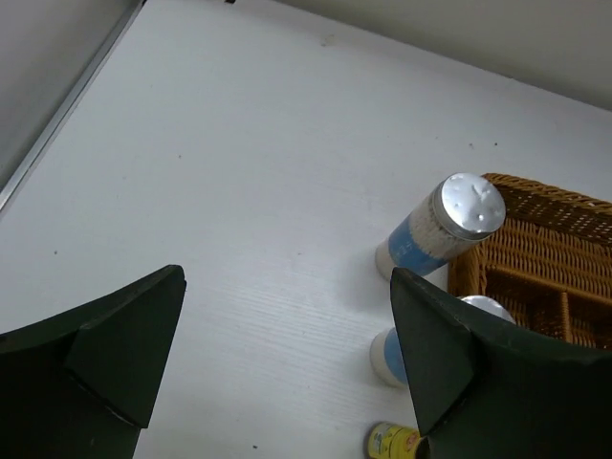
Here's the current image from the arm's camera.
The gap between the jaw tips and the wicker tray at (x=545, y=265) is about 43.9 cm.
